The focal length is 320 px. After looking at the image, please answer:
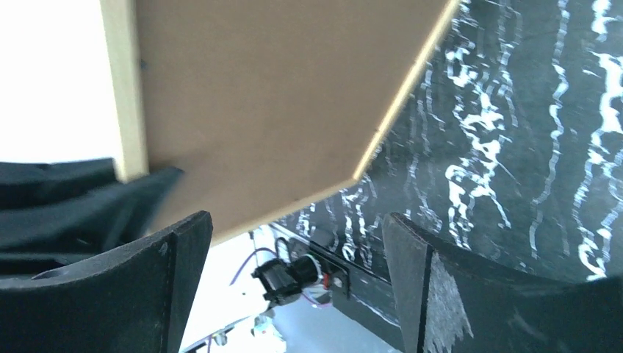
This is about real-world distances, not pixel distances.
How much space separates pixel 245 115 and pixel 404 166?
10.44 inches

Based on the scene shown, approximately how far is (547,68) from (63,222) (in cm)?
40.3

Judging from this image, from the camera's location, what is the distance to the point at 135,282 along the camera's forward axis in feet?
0.274

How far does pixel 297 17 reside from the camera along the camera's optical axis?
0.223 metres

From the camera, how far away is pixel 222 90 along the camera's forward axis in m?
0.222

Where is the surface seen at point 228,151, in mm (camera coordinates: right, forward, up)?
(-70, 268, 23)

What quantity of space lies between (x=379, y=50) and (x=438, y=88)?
0.370 feet

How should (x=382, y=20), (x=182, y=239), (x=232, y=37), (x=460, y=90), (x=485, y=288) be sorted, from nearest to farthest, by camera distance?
(x=485, y=288) → (x=182, y=239) → (x=232, y=37) → (x=382, y=20) → (x=460, y=90)

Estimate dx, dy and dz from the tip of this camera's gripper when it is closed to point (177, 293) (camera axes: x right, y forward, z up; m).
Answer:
(-0.039, -0.040, -0.022)

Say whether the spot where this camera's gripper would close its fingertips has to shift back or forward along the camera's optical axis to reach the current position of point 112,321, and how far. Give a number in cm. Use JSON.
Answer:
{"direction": "back", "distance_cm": 7.5}

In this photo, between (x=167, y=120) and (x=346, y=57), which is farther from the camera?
(x=346, y=57)

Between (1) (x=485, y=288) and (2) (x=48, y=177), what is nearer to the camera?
(1) (x=485, y=288)

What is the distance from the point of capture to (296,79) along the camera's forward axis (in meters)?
0.260

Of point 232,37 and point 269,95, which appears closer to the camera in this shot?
point 232,37

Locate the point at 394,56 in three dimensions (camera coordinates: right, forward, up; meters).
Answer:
(0.085, 0.324, 0.126)

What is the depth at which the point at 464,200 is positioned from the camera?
1.258ft

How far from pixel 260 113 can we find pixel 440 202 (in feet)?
0.886

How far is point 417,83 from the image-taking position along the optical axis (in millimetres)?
396

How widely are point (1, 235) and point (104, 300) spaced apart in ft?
0.538

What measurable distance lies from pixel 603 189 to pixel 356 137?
0.237m

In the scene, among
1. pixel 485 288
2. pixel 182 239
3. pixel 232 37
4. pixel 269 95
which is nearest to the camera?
pixel 485 288

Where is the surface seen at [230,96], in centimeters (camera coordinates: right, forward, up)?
(-5.9, 23.1, 6.0)

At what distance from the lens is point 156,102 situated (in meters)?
0.198

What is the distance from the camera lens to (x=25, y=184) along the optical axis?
0.202 m

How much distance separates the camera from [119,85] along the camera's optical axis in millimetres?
173

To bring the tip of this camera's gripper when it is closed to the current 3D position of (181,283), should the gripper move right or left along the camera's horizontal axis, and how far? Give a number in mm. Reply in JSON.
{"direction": "left", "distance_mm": 39}

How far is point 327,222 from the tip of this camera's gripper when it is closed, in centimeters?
47.8
